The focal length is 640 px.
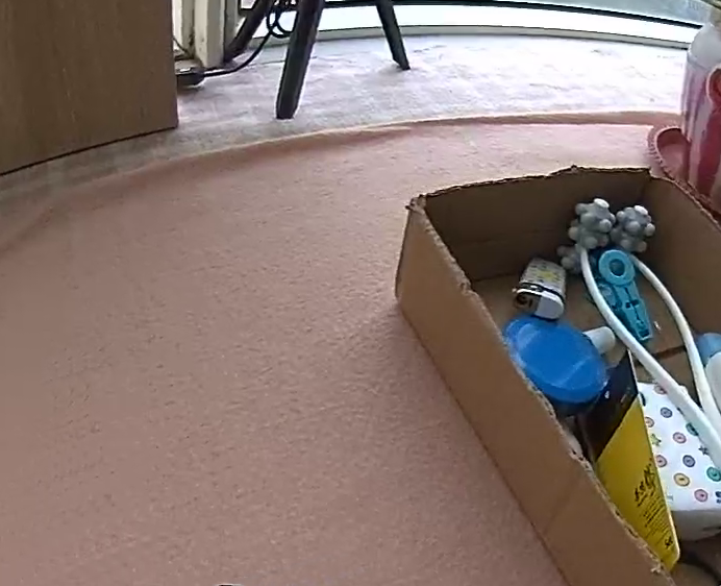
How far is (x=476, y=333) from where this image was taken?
0.252 m

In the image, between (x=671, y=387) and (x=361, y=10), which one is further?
(x=361, y=10)

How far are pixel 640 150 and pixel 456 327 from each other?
1.091 ft

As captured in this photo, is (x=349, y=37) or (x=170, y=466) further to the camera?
(x=349, y=37)

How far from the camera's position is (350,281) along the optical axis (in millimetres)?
349

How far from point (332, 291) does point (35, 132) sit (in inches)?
10.27

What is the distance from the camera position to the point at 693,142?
44.1 cm

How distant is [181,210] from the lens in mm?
384

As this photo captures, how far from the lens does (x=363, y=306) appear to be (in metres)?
0.336

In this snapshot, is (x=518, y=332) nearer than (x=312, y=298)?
Yes

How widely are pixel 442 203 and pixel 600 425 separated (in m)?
0.131

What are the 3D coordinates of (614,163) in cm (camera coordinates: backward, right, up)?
(-47.7, 19.6, 10.9)

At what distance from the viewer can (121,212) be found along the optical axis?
0.380m

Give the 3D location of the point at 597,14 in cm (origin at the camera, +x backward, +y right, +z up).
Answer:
(-72.2, 27.9, 36.6)

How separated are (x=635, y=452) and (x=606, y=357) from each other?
101 millimetres

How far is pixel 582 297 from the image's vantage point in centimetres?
35.0

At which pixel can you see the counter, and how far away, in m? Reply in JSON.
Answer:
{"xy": [43, 440], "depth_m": 0.264}

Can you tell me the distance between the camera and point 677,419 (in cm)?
25.7
